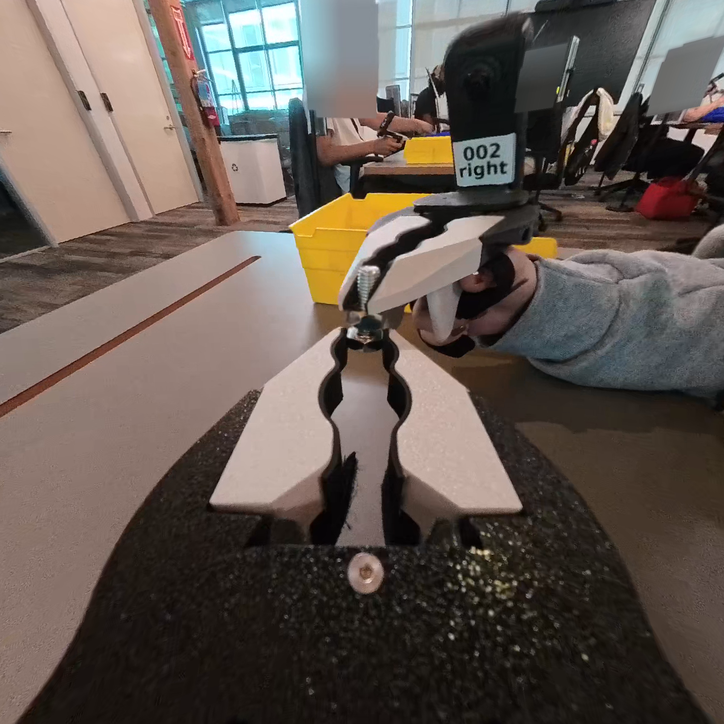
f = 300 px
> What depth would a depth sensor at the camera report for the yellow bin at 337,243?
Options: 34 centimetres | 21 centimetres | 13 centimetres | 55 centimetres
34 centimetres
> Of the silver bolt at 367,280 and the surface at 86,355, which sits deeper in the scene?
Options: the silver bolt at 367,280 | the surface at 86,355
the surface at 86,355
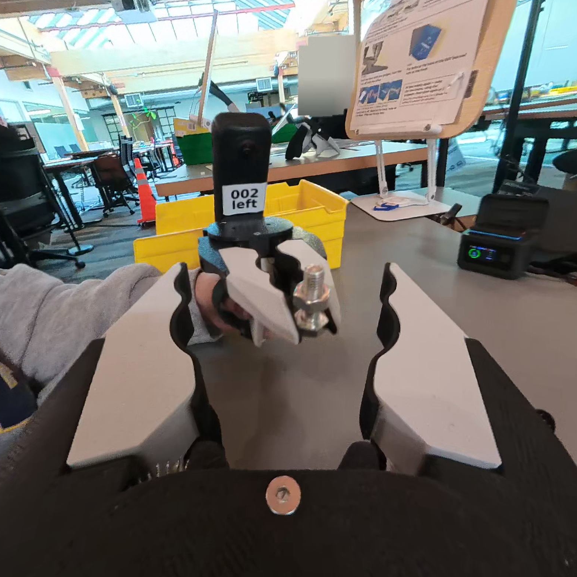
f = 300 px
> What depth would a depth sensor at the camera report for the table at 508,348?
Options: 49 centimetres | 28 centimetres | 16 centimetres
28 centimetres
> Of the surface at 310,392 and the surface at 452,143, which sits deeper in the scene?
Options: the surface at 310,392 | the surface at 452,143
the surface at 452,143
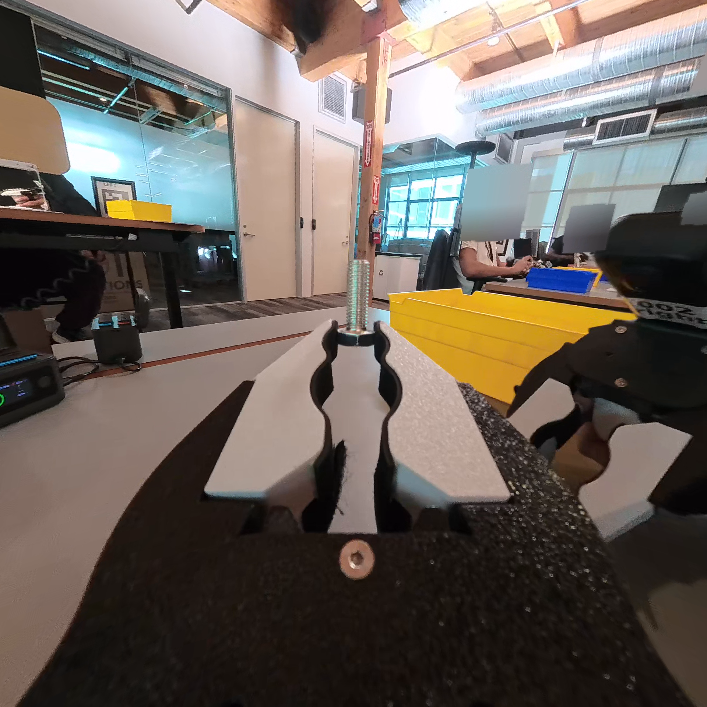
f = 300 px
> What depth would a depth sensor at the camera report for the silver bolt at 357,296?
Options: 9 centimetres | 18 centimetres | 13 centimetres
13 centimetres
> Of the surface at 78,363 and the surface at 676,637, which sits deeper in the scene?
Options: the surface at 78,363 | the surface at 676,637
the surface at 78,363
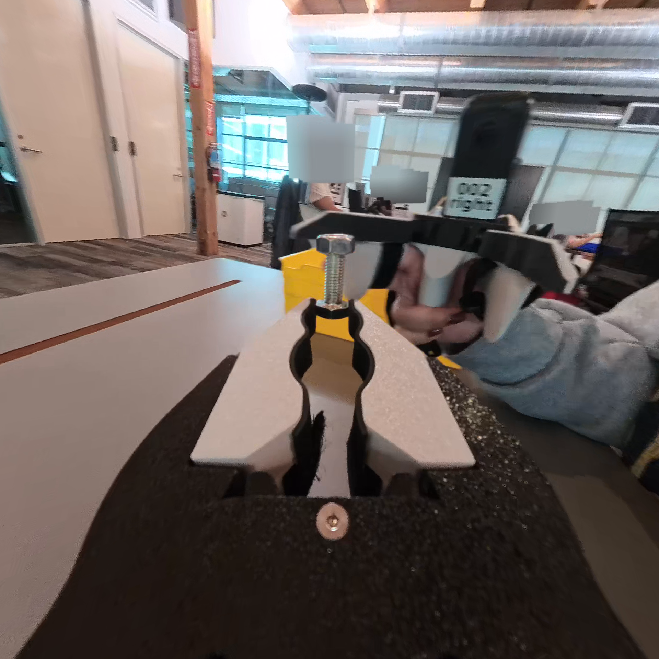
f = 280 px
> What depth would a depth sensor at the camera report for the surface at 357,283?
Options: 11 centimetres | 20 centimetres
20 centimetres
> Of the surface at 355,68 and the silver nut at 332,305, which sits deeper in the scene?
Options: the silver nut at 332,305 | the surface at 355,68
the surface at 355,68
